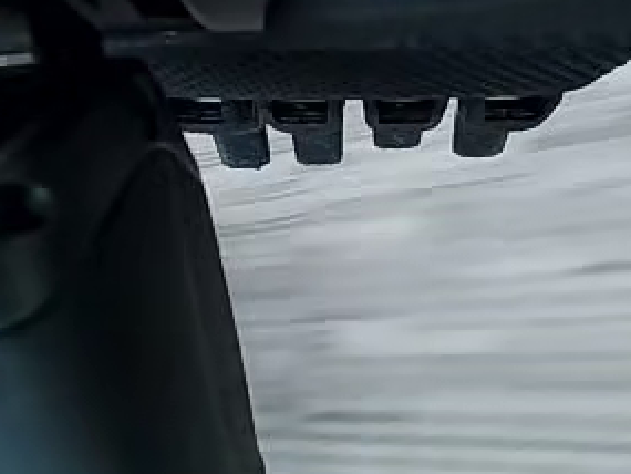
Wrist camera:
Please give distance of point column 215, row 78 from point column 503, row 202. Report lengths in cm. Close to 56.8 centimetres.
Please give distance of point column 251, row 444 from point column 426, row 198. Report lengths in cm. Close to 59.5 centimetres.
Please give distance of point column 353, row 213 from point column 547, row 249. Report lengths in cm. Close to 20.7 centimetres.
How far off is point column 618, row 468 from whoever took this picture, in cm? Roughly 51.0 centimetres from the viewpoint.
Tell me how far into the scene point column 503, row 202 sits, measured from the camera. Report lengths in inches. Approximately 24.1 inches.
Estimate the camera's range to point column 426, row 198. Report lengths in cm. About 65.6 centimetres.
